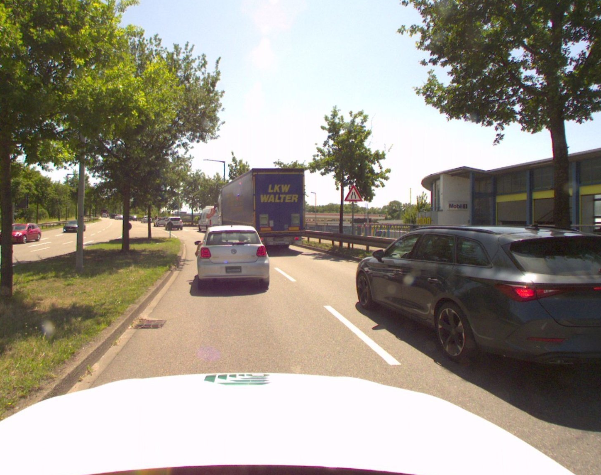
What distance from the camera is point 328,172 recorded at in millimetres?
19048

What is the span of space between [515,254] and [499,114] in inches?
271

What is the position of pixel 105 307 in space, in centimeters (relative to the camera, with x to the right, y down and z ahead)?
(-315, 111, 609)

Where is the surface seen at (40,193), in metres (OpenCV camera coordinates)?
(-32.03, -5.29, 44.50)

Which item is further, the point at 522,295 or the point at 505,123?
the point at 505,123

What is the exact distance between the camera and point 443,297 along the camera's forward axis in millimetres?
4930

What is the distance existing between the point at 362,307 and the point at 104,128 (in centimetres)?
605

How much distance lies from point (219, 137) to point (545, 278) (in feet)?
54.4

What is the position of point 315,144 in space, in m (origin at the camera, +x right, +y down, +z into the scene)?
(0.61, -4.69, 20.75)

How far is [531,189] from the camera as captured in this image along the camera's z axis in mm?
28618

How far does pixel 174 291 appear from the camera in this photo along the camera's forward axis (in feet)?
28.1

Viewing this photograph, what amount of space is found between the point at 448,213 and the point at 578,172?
8.99 m

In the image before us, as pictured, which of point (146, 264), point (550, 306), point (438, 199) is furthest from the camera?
point (438, 199)

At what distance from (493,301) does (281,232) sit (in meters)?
15.6

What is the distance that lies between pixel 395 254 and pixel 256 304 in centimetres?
270

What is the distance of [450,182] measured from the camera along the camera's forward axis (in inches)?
1314

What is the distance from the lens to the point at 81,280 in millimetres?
9475

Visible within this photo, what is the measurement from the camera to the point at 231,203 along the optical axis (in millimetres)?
26665

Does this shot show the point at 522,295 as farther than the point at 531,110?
No

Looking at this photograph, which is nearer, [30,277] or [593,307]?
[593,307]

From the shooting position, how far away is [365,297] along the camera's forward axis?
733 cm

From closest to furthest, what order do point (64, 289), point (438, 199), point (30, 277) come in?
point (64, 289) < point (30, 277) < point (438, 199)

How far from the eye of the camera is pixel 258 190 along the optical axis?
19020mm
